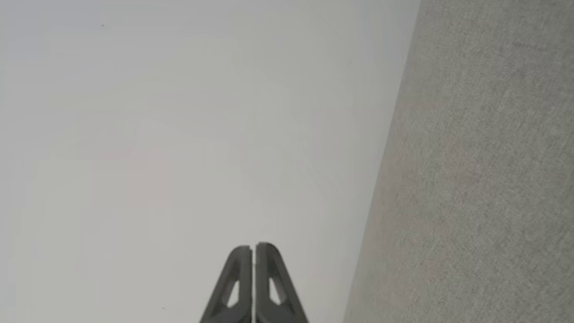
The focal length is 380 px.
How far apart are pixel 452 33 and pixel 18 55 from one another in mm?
501

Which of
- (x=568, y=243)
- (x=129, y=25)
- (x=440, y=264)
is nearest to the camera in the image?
(x=568, y=243)

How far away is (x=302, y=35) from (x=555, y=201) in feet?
1.314

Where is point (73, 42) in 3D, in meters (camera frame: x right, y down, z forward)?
(-0.274, -0.154, 0.476)

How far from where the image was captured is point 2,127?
0.492 metres

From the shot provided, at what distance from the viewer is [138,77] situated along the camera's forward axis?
500 mm

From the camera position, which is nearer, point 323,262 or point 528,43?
point 528,43

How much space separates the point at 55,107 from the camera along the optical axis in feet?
1.631

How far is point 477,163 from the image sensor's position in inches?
9.64

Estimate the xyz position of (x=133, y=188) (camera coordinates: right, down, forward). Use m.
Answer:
(-0.229, 0.041, 0.551)

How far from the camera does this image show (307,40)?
0.526m

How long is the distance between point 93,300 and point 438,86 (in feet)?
2.011

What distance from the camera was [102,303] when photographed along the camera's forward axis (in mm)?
614

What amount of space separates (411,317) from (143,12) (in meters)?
0.452

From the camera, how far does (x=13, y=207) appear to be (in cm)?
53.1

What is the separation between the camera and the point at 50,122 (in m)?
0.503

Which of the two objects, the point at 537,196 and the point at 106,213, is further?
the point at 106,213

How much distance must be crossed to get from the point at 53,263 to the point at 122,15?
402 millimetres

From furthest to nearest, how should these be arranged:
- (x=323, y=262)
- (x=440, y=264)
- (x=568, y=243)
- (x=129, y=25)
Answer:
(x=323, y=262), (x=129, y=25), (x=440, y=264), (x=568, y=243)

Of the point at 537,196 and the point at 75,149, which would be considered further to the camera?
the point at 75,149

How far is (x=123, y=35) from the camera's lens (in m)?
0.481

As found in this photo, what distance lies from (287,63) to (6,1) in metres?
0.363

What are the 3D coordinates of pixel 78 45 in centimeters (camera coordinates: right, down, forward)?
(-26.9, -15.0, 47.8)
